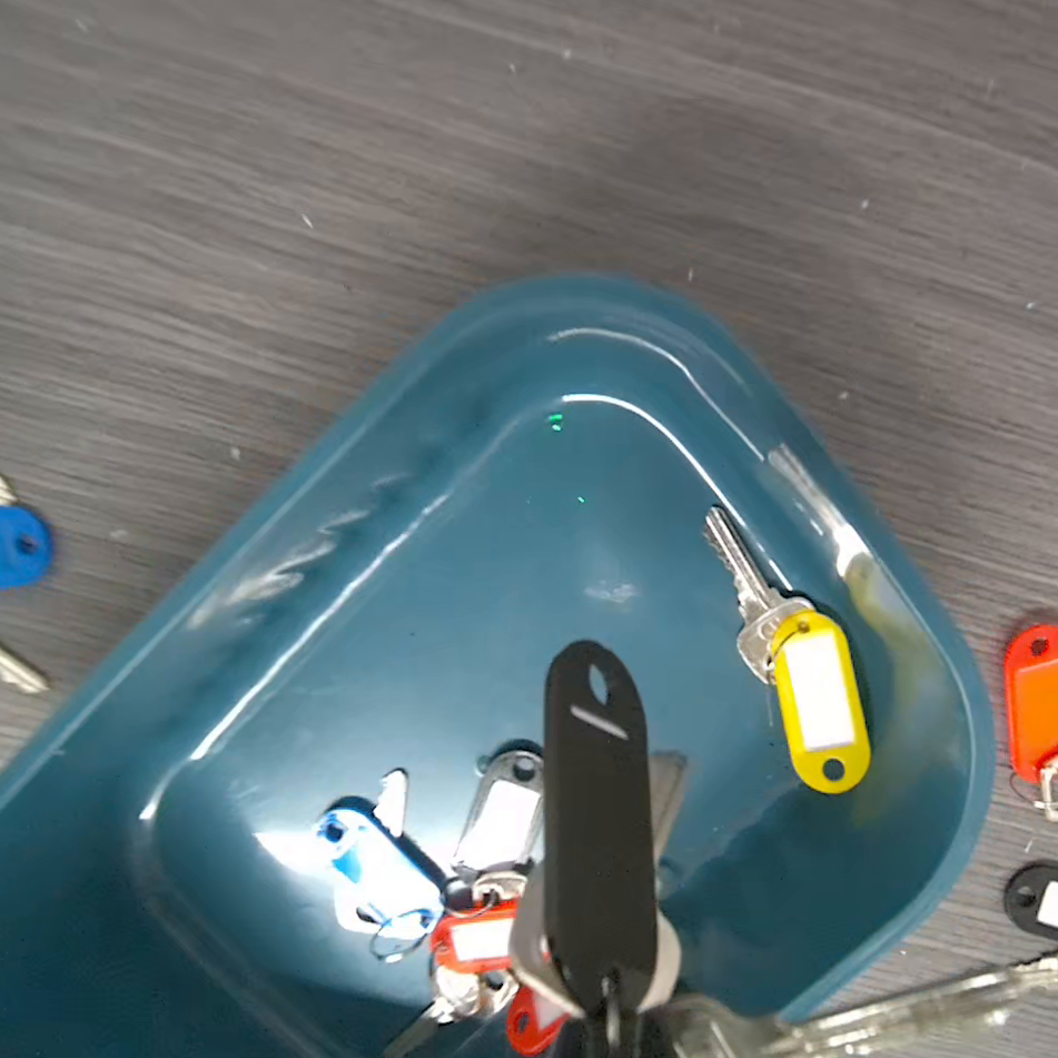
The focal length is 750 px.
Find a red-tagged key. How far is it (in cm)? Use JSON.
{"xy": [1041, 653], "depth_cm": 22.7}
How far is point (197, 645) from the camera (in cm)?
19.7
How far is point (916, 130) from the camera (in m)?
0.201
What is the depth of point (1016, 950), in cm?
25.1
